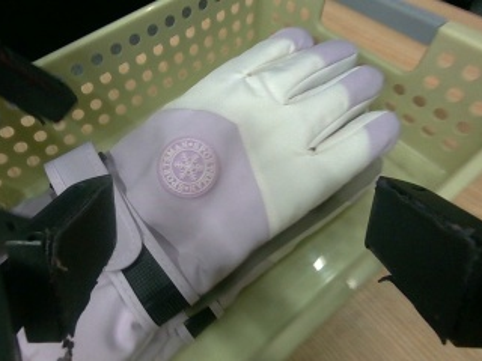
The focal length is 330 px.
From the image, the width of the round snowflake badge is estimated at 2.8 cm.
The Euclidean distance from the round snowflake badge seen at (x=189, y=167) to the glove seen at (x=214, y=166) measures 1.2 cm.
